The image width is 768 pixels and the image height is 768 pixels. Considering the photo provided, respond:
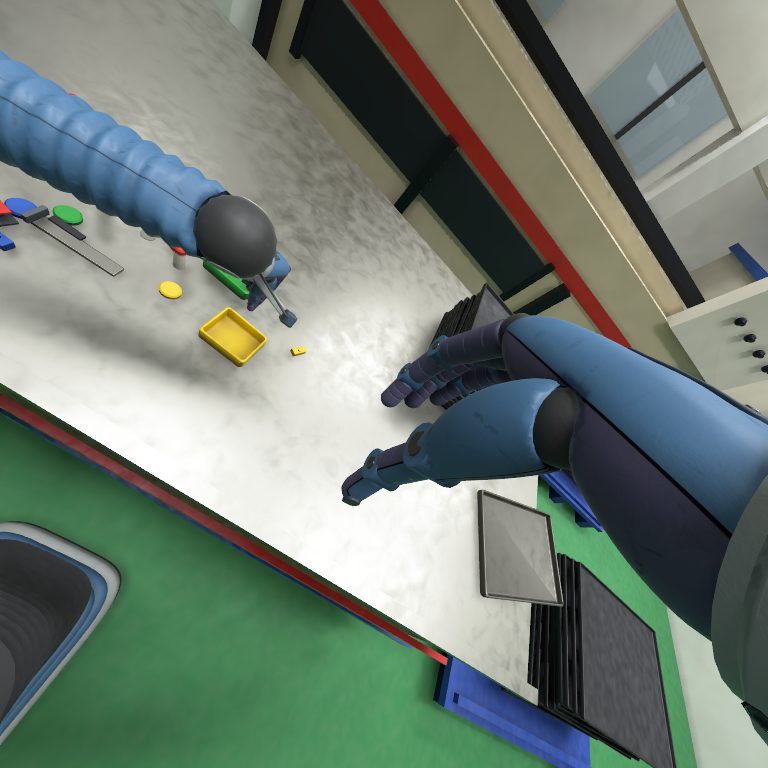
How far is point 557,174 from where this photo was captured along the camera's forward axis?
214.6 centimetres

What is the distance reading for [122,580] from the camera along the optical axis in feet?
3.450

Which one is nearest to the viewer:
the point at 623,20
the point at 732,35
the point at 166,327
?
the point at 166,327

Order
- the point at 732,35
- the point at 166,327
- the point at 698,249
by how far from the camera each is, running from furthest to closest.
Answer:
1. the point at 698,249
2. the point at 732,35
3. the point at 166,327

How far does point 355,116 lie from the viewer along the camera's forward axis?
2.322 meters

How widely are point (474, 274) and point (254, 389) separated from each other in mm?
2651

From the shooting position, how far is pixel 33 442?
3.419 ft

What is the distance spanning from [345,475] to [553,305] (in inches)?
104.83

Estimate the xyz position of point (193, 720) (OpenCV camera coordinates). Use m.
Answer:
(-0.657, 1.160, 1.034)

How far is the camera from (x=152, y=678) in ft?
3.323

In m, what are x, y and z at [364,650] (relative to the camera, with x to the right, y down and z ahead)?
(-0.093, 1.275, 1.435)

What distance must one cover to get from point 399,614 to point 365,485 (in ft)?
2.456

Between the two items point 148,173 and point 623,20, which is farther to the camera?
point 623,20

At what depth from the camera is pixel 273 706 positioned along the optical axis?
1.170 m

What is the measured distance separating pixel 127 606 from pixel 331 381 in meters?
1.080

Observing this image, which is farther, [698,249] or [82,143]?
[698,249]

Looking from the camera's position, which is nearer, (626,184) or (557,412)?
(557,412)

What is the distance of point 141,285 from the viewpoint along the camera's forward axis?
668 mm

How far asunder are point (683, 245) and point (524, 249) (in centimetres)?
309.4

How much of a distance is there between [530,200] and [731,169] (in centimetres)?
176.3

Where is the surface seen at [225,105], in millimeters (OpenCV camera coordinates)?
(-539, -948, 1021)

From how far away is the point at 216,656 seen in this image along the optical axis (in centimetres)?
112.5

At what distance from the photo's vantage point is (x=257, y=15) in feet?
6.807
